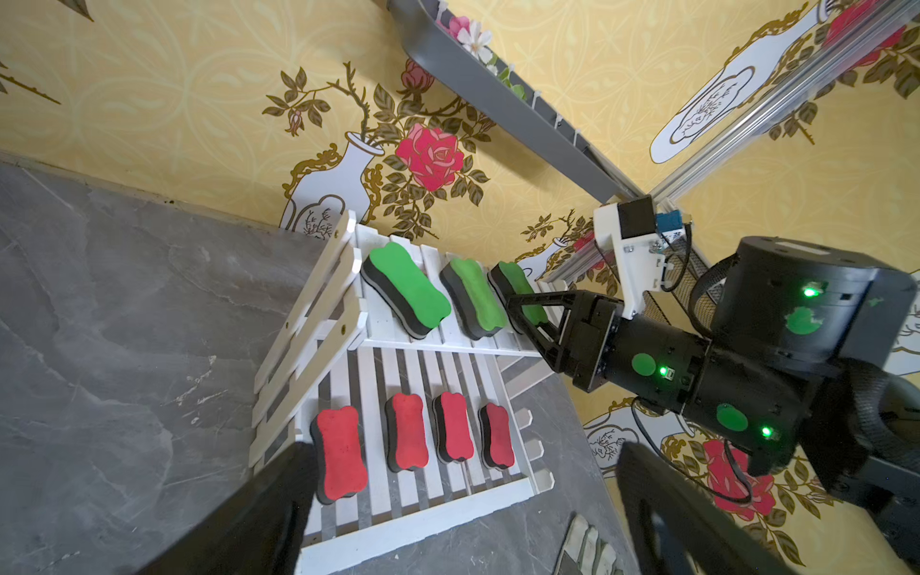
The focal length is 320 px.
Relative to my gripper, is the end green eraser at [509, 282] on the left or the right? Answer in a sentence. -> To bring the tool in line with the end green eraser at [509, 282], nudge it right.
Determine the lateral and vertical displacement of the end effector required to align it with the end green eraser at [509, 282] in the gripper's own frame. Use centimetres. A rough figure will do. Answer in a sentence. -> To line the gripper up with the end green eraser at [509, 282] in its own frame, it should move 5 cm right and 6 cm down.
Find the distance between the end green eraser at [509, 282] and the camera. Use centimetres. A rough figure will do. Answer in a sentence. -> Judging by eye, the end green eraser at [509, 282] is 32 cm from the camera.
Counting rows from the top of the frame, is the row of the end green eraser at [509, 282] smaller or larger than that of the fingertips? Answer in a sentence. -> The row number is smaller for the end green eraser at [509, 282].
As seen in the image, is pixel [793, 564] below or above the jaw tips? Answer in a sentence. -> In the image, pixel [793, 564] is below the jaw tips.
